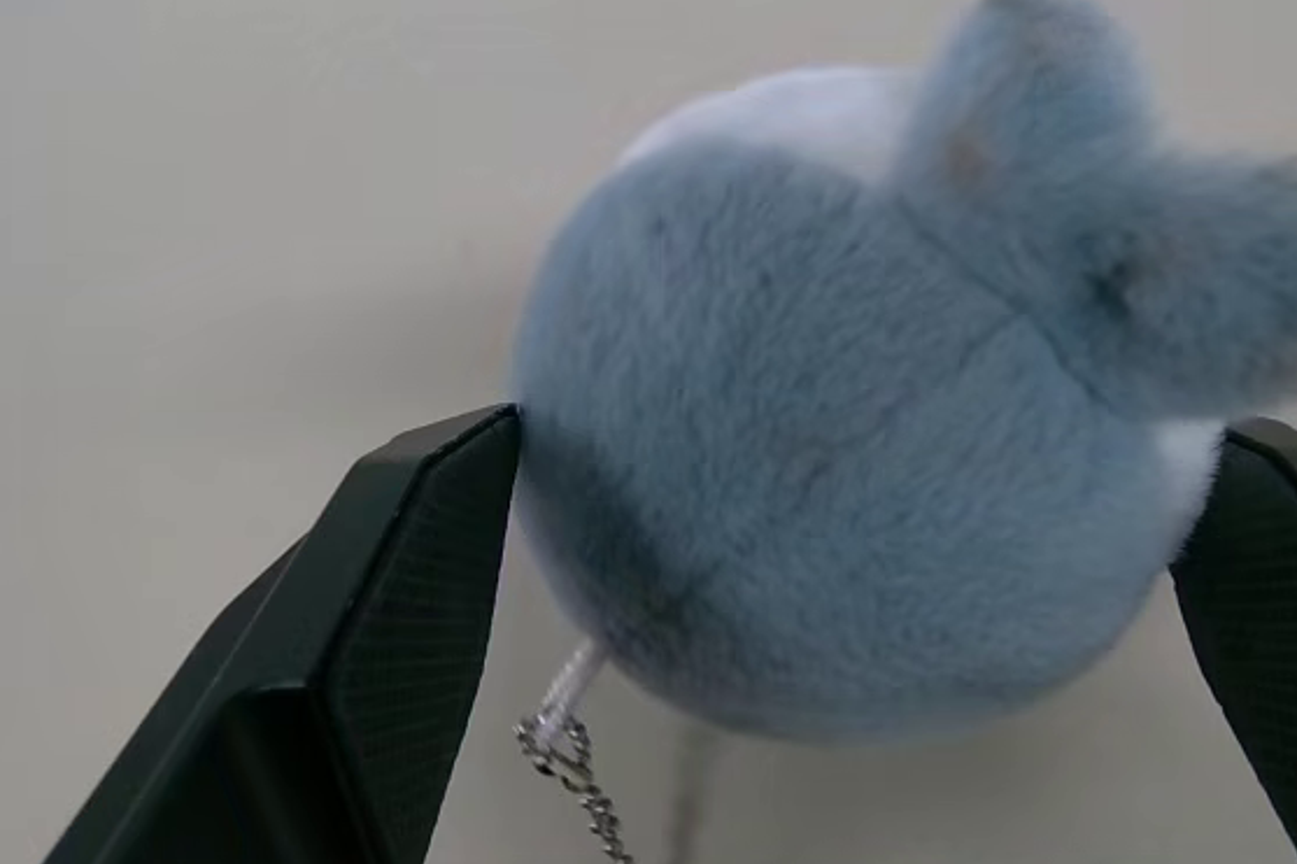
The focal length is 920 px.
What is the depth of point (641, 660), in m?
0.090
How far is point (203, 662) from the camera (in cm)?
6.2
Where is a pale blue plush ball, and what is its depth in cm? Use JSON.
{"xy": [897, 420], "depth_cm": 7.7}
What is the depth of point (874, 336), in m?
0.077
